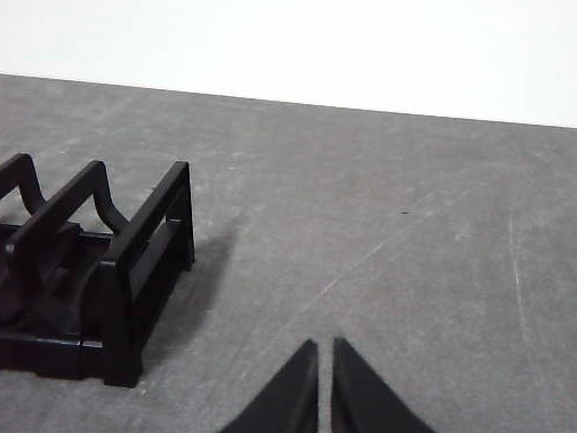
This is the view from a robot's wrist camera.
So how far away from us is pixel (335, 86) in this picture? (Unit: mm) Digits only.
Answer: 698
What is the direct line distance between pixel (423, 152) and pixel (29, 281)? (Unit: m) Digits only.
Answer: 0.444
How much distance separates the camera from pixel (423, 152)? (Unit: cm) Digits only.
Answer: 58.7
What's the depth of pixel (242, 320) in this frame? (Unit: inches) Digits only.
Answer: 12.7
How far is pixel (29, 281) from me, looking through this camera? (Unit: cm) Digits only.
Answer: 25.9
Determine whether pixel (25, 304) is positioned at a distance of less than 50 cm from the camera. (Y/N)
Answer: Y
